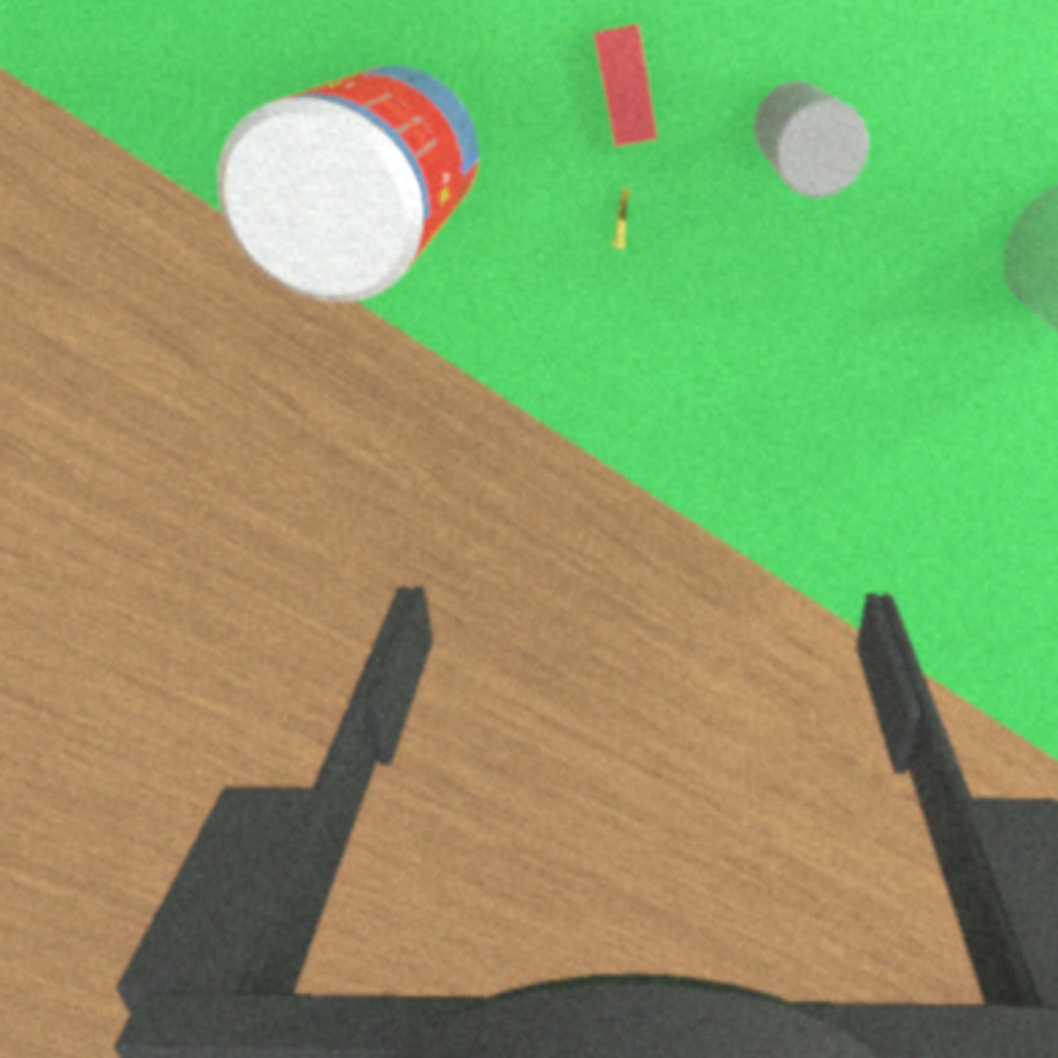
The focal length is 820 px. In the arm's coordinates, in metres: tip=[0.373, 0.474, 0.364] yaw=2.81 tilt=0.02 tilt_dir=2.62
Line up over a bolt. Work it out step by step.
Bolt: at (621, 223)
Going straight down, the gripper lands at: (639, 232)
Gap right in the picture ≈ -0.009 m
Gap up in the picture ≈ 0.007 m
Picture right, in the arm's axes = (cos(yaw), sin(yaw)) = (cos(2.81), sin(2.81)) = (-0.946, 0.326)
Picture up, in the arm's axes = (-sin(yaw), cos(yaw)) = (-0.326, -0.946)
Move = gap right * picture right + gap up * picture up = -0.009 * (-0.946, 0.326) + 0.007 * (-0.326, -0.946) = (0.006, -0.010) m
New position = tip + move = (0.373, 0.474) + (0.006, -0.010) = (0.379, 0.464) m
Length of the move = sqrt(0.006^2 + (-0.010)^2) = 0.012 m
Already lined up (within 0.02 m)? 0.012 < 0.02, so yes
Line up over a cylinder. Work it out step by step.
Cylinder: at (810, 139)
Going straight down, the gripper lands at: (639, 232)
Gap right in the picture ≈ 0.064 m
Gap up in the picture ≈ 0.054 m
Picture right, in the arm's axes = (cos(yaw), sin(yaw)) = (cos(2.81), sin(2.81)) = (-0.946, 0.326)
Picture up, in the arm's axes = (-sin(yaw), cos(yaw)) = (-0.326, -0.946)
Move = gap right * picture right + gap up * picture up = 0.064 * (-0.946, 0.326) + 0.054 * (-0.326, -0.946) = (-0.078, -0.030) m
New position = tip + move = (0.373, 0.474) + (-0.078, -0.030) = (0.295, 0.444) m
Length of the move = sqrt((-0.078)^2 + (-0.030)^2) = 0.084 m
Already lined up (within 0.02 m)? 0.084 >= 0.02, so no
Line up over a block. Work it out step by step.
Block: at (626, 85)
Going straight down, the gripper lands at: (639, 232)
Gap right in the picture ≈ -0.006 m
Gap up in the picture ≈ 0.067 m
Picture right, in the arm's axes = (cos(yaw), sin(yaw)) = (cos(2.81), sin(2.81)) = (-0.946, 0.326)
Picture up, in the arm's axes = (-sin(yaw), cos(yaw)) = (-0.326, -0.946)
Move = gap right * picture right + gap up * picture up = -0.006 * (-0.946, 0.326) + 0.067 * (-0.326, -0.946) = (-0.016, -0.065) m
New position = tip + move = (0.373, 0.474) + (-0.016, -0.065) = (0.357, 0.409) m
Length of the move = sqrt((-0.016)^2 + (-0.065)^2) = 0.067 m
Already lined up (within 0.02 m)? 0.067 >= 0.02, so no
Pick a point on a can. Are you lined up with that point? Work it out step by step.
Can: at (347, 179)
Going straight down, the gripper lands at: (639, 232)
Gap right in the picture ≈ -0.094 m
Gap up in the picture ≈ 0.049 m
Picture right, in the arm's axes = (cos(yaw), sin(yaw)) = (cos(2.81), sin(2.81)) = (-0.946, 0.326)
Picture up, in the arm's axes = (-sin(yaw), cos(yaw)) = (-0.326, -0.946)
Move = gap right * picture right + gap up * picture up = -0.094 * (-0.946, 0.326) + 0.049 * (-0.326, -0.946) = (0.073, -0.077) m
New position = tip + move = (0.373, 0.474) + (0.073, -0.077) = (0.446, 0.397) m
Length of the move = sqrt(0.073^2 + (-0.077)^2) = 0.106 m
Lined up (within 0.02 m)? 0.106 >= 0.02, so no
